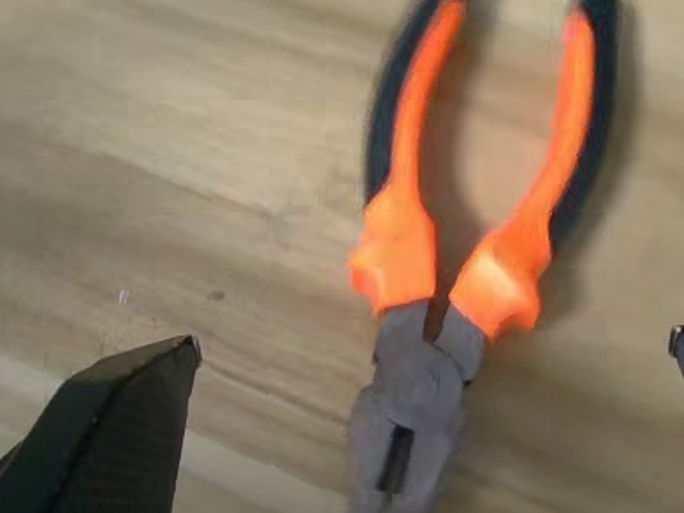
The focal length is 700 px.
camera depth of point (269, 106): 18 cm
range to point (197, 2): 19 cm
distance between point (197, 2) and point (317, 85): 4 cm
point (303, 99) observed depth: 18 cm
